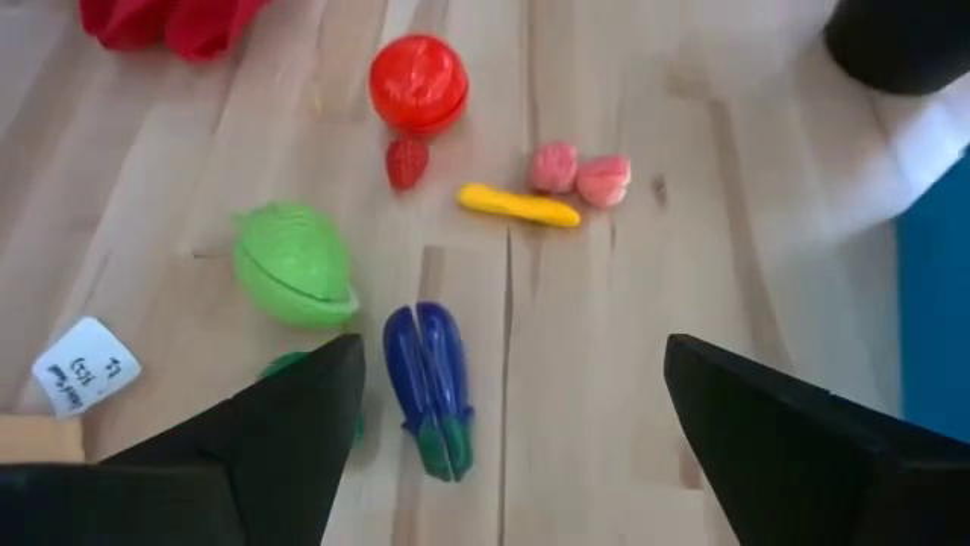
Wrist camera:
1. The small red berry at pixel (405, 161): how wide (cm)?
2.2 cm
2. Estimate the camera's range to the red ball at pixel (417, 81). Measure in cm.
25.8 cm
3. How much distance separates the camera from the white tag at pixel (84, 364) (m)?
0.229 m
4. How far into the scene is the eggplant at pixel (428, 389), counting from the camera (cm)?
19.8 cm
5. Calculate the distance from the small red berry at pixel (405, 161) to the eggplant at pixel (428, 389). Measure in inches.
4.8 in
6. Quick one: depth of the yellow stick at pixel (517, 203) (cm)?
25.6 cm
